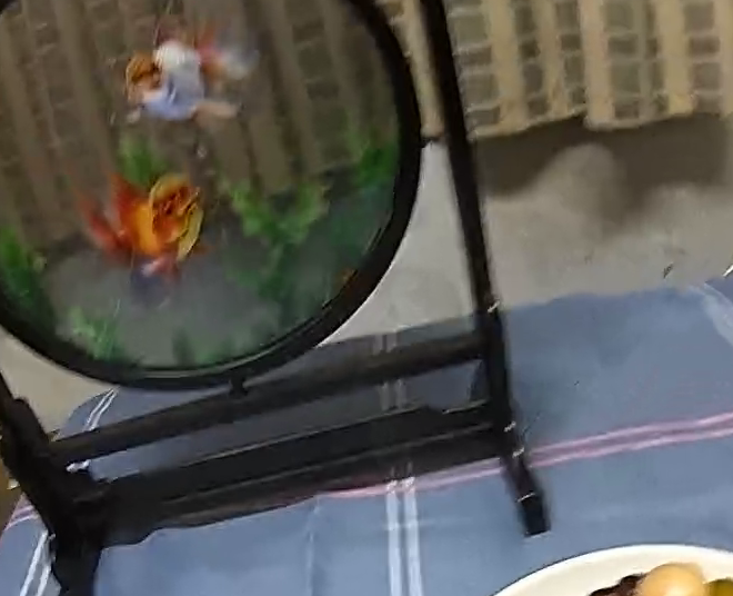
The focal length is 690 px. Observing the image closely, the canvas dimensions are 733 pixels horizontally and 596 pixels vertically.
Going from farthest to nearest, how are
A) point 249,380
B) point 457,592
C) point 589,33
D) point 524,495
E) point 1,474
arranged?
point 1,474
point 589,33
point 249,380
point 524,495
point 457,592

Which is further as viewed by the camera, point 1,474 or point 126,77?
point 1,474

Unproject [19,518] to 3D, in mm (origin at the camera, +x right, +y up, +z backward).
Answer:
(-319, -184, -538)

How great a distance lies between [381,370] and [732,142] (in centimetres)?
86.9

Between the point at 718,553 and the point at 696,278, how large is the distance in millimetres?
900

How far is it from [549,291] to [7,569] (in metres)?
0.940

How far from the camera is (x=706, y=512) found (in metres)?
0.380

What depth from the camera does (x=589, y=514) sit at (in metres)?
0.414

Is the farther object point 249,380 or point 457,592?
point 249,380

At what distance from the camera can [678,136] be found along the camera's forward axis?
3.302ft

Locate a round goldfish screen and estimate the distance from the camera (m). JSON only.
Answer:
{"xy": [177, 172], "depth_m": 0.383}

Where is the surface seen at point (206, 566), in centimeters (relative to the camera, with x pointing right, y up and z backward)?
(-11.7, -18.6, -44.9)

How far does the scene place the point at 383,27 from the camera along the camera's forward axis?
0.358 meters

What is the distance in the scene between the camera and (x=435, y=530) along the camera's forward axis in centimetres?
43.9

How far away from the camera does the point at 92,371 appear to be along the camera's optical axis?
1.402ft

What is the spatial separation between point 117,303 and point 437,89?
23.0 centimetres

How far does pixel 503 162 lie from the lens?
3.449ft

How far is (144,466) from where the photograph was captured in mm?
562
